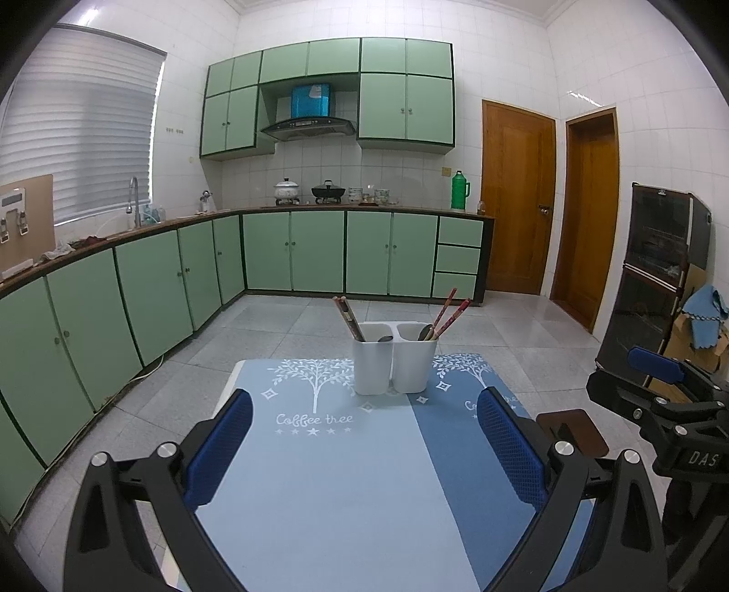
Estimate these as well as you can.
Operator: Where along the depth axis is the black range hood at column 309, row 127, counting from the camera?
Robot: 1.96 m
Operator: Looking at this photo, what's the depth of the green thermos flask at column 459, row 190?
Robot: 2.01 m
Operator: distance from camera to the black wok at column 327, row 190?
Robot: 2.24 m
